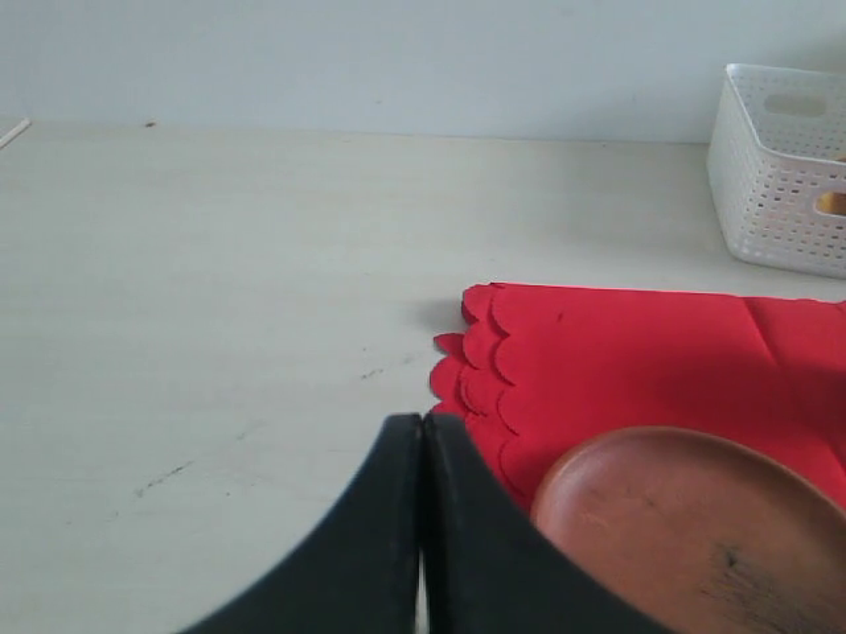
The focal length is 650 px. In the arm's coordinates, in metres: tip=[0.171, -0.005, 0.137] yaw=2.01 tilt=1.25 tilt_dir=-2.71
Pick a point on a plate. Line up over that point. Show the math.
Plate: at (674, 530)
Going straight down, the gripper lands: below the picture
Error right in the picture ≈ 0.115 m
Error up in the picture ≈ 0.083 m
Picture right, in the arm's axes = (cos(yaw), sin(yaw)) = (cos(2.01), sin(2.01)) = (-0.425, 0.905)
Picture up, in the arm's axes = (-sin(yaw), cos(yaw)) = (-0.905, -0.425)
Move = error right × picture right + error up × picture up = 0.115 × (-0.425, 0.905) + 0.083 × (-0.905, -0.425) = (-0.124, 0.069) m
New position = tip + move = (0.171, -0.005) + (-0.124, 0.069) = (0.047, 0.064) m
Distance to move = √((-0.124)² + 0.069²) = 0.142 m
Lined up before moving (within 0.02 m)? 0.142 ≥ 0.02, so no
